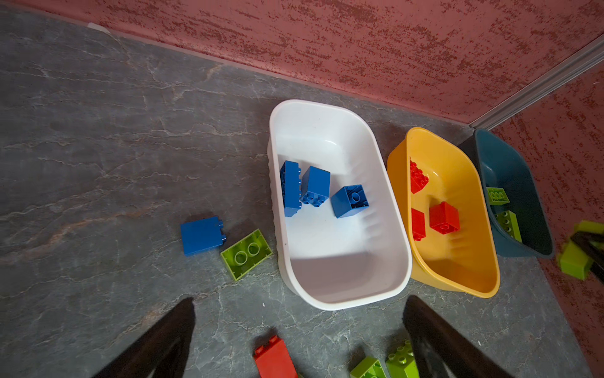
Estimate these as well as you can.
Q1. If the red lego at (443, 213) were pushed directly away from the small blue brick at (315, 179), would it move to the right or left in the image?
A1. right

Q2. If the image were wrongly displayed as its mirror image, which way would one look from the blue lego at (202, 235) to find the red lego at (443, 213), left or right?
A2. left

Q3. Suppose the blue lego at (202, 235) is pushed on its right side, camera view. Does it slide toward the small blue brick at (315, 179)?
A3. no

